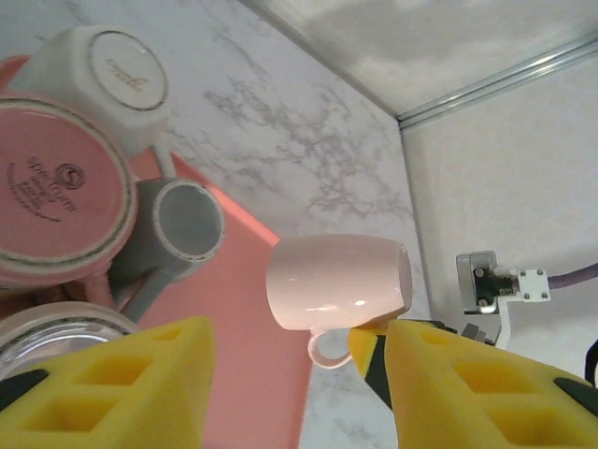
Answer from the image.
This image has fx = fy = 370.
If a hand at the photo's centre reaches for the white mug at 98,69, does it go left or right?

left

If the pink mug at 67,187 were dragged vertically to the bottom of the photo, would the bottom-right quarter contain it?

no

